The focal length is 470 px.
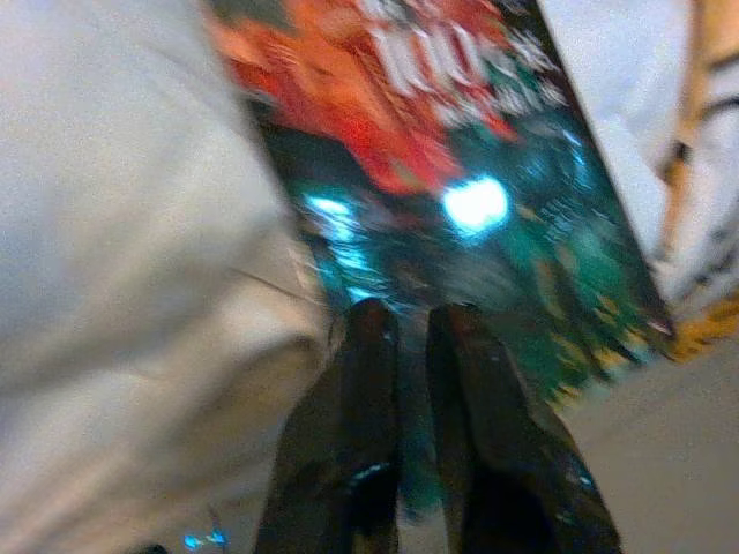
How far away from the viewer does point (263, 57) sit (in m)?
0.138

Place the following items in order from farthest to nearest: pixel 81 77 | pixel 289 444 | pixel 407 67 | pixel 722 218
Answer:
pixel 722 218 → pixel 407 67 → pixel 81 77 → pixel 289 444

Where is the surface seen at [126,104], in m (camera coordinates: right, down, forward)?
(-0.063, -0.044, 0.119)

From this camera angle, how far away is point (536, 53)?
0.182 m

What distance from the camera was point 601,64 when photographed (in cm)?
20.7

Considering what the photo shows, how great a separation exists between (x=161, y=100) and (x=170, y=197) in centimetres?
2.5

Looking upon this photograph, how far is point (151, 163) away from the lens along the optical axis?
0.122m

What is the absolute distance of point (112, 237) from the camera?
0.119 metres

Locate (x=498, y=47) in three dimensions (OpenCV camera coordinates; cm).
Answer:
(4.7, -8.6, 17.5)

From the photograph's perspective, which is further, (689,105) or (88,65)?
(689,105)

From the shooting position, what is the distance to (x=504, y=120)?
169 millimetres

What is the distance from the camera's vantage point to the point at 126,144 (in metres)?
0.119

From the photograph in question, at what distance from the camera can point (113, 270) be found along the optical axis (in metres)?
0.120

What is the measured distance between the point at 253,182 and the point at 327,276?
3.3cm

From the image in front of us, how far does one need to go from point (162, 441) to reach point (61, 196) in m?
0.071

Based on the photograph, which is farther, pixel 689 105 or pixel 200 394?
pixel 689 105

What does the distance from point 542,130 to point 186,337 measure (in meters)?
0.143

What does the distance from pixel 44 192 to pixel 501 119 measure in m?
0.142

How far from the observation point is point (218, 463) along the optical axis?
147 millimetres

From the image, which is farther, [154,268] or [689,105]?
[689,105]

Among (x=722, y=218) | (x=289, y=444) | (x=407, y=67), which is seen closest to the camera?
(x=289, y=444)

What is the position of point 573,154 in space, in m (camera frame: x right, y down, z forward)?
(0.077, -0.048, 0.179)

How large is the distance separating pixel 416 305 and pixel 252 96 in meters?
0.077
